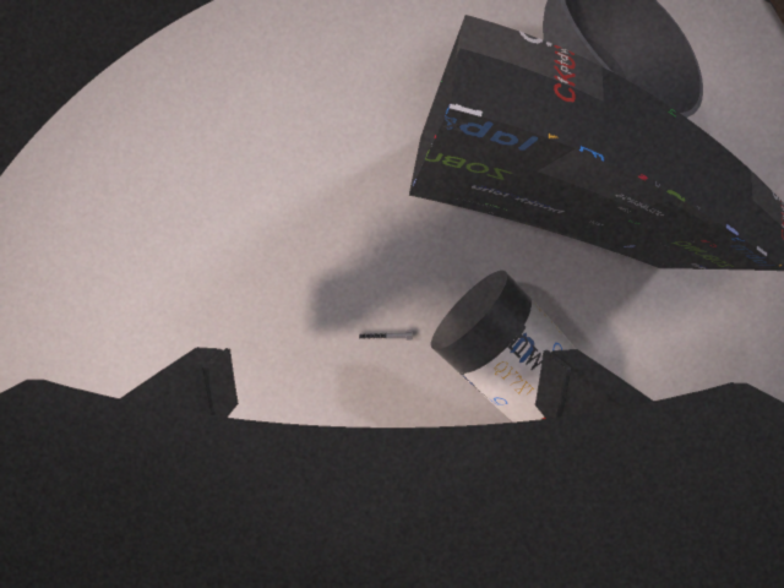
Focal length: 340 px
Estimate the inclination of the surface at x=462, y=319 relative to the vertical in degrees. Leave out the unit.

0

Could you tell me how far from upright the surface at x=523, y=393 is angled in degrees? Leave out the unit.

62

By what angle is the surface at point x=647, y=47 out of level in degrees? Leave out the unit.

69

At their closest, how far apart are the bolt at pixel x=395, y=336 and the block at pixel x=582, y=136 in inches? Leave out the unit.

2.4

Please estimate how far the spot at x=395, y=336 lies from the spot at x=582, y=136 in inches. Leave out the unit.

4.5

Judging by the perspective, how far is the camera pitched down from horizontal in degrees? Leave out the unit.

85

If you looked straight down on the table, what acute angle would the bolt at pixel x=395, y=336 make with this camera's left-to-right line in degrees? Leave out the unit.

1

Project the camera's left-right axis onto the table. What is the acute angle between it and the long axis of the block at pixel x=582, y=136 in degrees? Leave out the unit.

11

